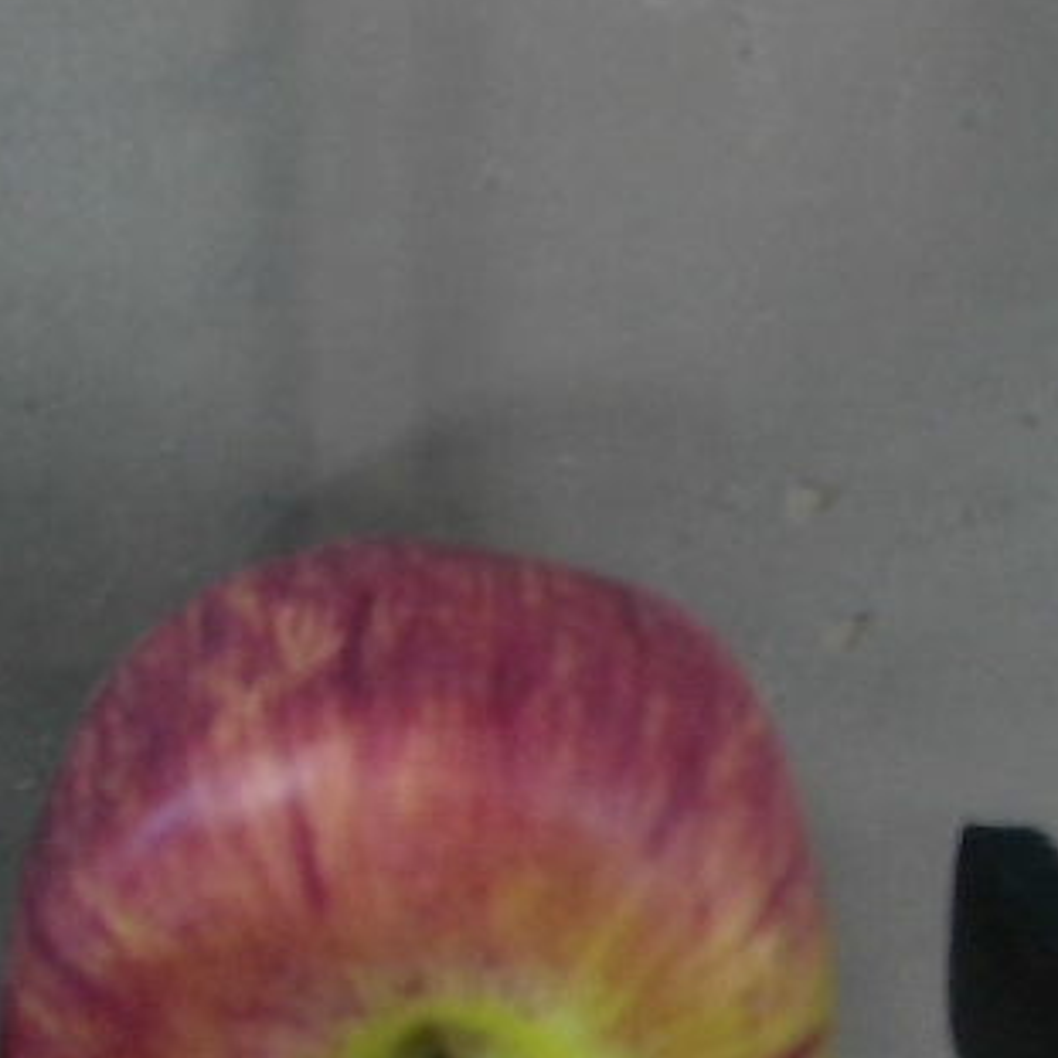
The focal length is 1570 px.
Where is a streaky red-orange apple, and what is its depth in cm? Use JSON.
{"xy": [413, 899], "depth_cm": 10.4}
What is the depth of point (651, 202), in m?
0.15
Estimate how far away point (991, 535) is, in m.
0.16
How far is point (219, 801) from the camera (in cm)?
10.8
